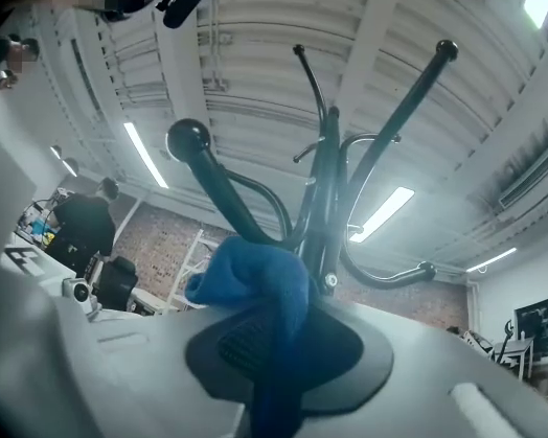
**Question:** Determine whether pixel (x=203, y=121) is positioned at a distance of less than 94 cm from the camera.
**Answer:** no

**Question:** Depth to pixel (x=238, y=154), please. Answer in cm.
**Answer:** approximately 216.0 cm

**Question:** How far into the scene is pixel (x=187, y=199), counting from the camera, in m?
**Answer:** approximately 2.967 m

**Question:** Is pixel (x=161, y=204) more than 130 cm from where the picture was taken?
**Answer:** yes

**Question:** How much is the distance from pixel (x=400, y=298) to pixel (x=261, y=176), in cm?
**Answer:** approximately 369.3 cm

